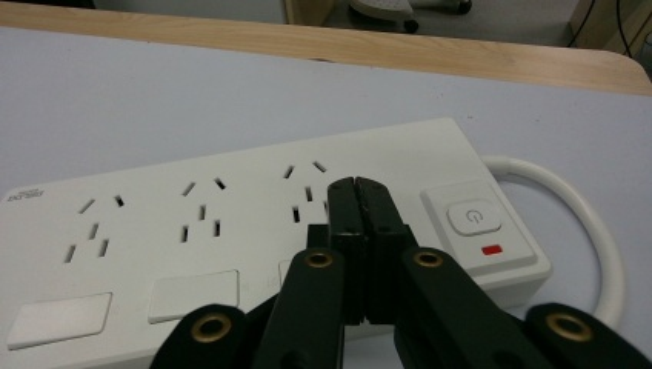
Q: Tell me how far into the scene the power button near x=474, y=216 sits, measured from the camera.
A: I'd estimate 122 mm.
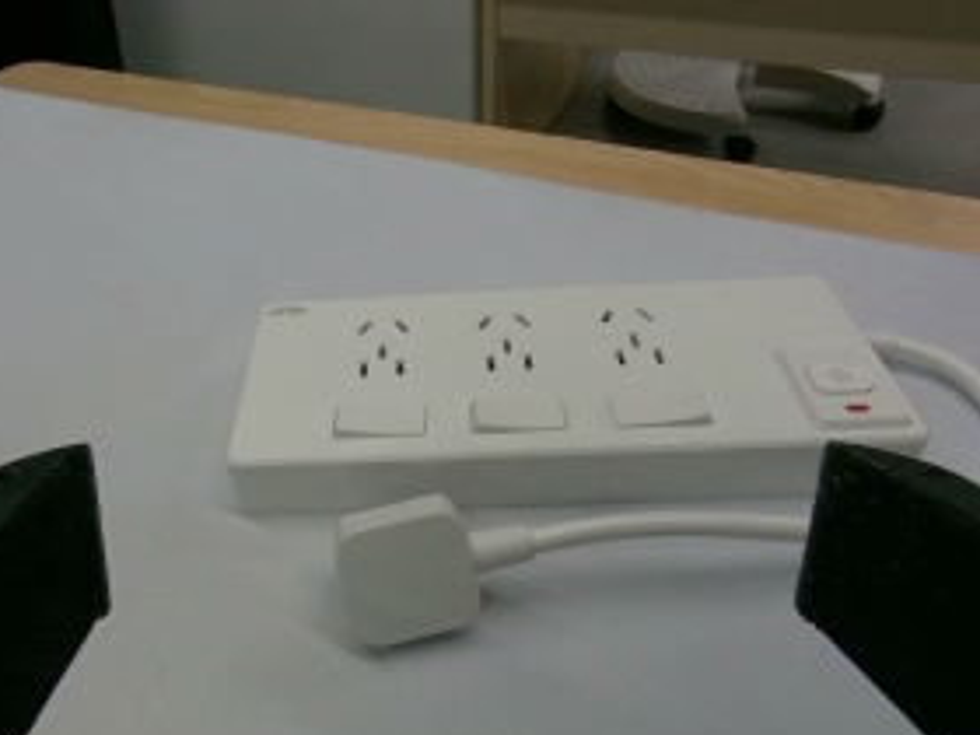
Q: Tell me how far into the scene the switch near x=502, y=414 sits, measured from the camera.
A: I'd estimate 240 mm.
